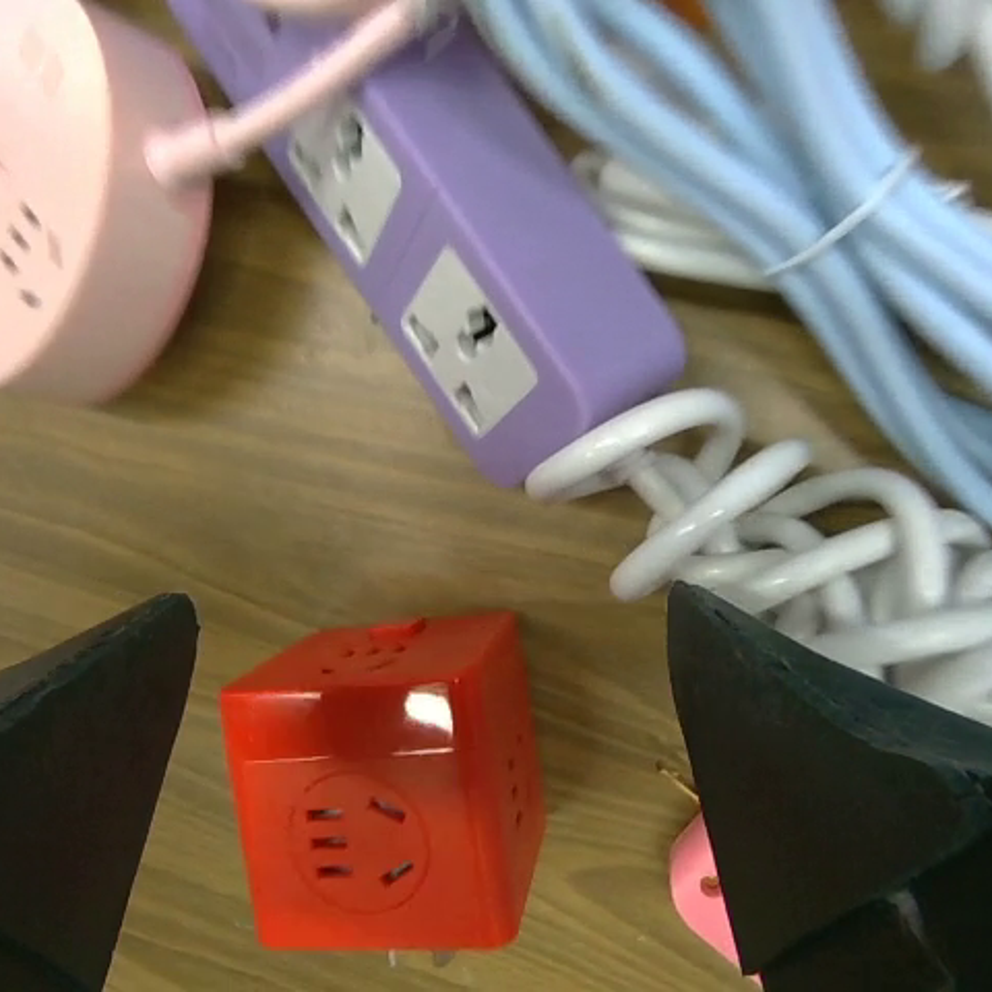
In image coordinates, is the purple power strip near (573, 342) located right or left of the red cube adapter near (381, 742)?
Right.
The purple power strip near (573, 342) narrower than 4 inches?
Yes.
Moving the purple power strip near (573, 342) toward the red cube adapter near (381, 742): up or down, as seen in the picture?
Down.
